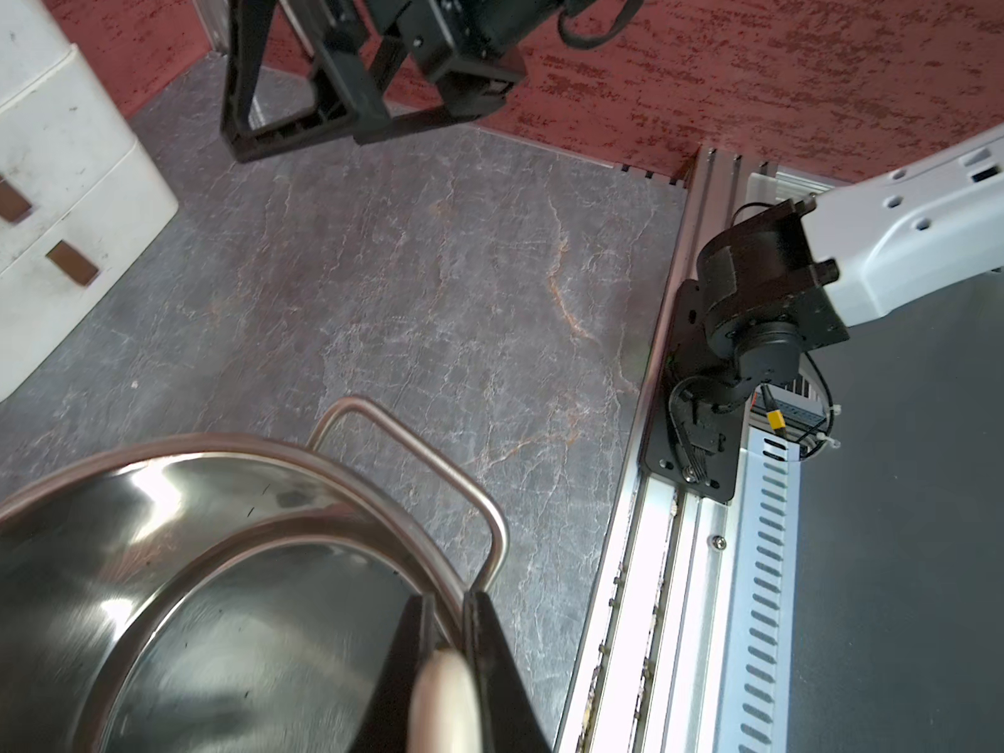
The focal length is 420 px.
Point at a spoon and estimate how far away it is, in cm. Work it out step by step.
Location: (442, 697)
Edges: (410, 700), (478, 700)
Span in pixels = 478 - 410 = 68 px
True span ≈ 1.1 cm
Distance from the camera = focal length · true span / span in pixels = 420 · 1.1 / 68 = 6.8 cm
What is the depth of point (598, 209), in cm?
48.4
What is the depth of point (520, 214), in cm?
48.2
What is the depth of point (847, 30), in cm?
40.2
